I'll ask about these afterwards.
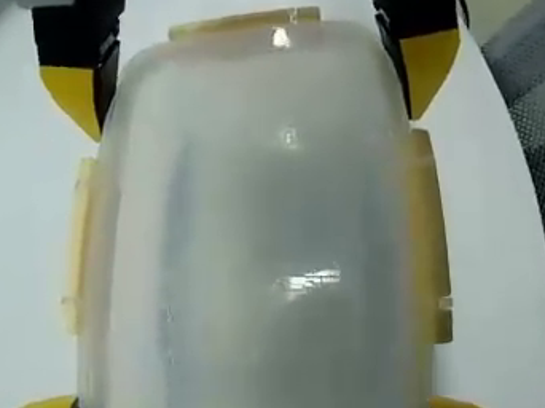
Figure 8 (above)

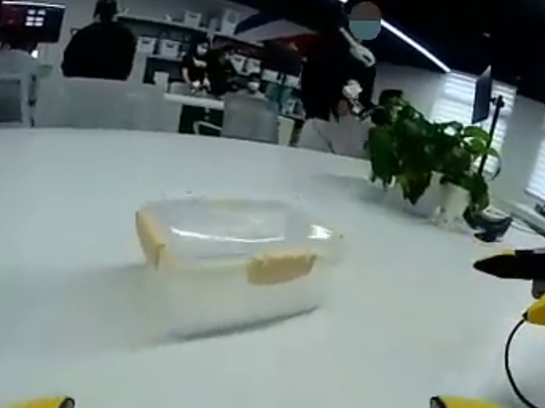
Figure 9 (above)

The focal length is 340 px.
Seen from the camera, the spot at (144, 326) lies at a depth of 9.3 in.
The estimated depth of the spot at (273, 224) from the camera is 13.8 in.
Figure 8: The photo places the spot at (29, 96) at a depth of 9.4 in.
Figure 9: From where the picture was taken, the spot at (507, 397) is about 9.2 in away.
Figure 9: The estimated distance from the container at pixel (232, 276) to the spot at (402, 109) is 30.5 in.
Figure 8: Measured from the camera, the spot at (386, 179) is 3.8 in away.
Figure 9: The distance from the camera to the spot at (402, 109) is 32.9 in.
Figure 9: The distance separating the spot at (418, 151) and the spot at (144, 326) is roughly 28.3 in.
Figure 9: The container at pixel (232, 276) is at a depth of 9.2 in.
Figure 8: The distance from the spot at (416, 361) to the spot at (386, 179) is 2.1 in.
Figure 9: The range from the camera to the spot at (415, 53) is 203.2 in.
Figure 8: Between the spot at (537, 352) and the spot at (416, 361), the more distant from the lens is the spot at (537, 352).
